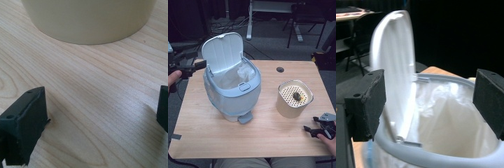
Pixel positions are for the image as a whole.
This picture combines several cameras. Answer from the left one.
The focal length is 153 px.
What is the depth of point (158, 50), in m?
0.133
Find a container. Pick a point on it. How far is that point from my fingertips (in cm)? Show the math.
Where the fingertips would meet: pixel (101, 92), depth ≈ 11.2 cm
Container: pixel (88, 17), depth ≈ 11.1 cm
Ahead = object depth - fingertip depth = 11.1 - 11.2 = -0.1 cm
Right of the fingertips ≈ -0.9 cm
Down from the fingertips ≈ -5.5 cm
Distance = √(ahead² + right² + down²) = √((-0.1)² + (-0.9)² + (-5.5)²) = 5.6 cm
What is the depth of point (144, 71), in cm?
12.3
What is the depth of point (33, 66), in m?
0.124
